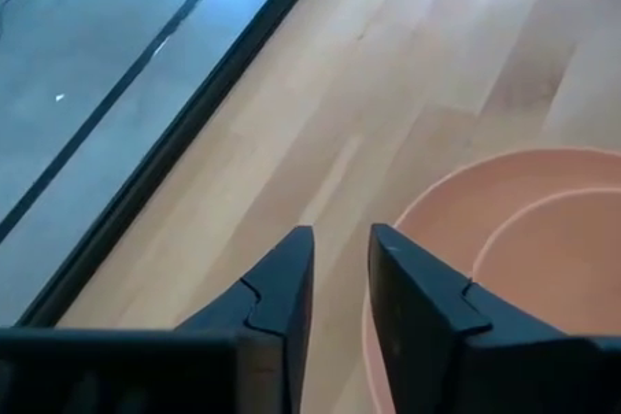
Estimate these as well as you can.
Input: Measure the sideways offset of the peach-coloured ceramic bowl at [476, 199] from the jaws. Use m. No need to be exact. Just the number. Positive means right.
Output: 0.12
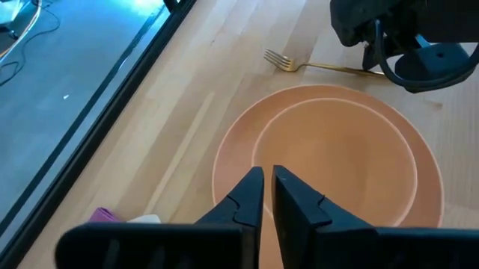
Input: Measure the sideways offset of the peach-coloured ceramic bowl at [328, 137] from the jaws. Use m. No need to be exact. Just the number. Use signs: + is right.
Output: 0.10
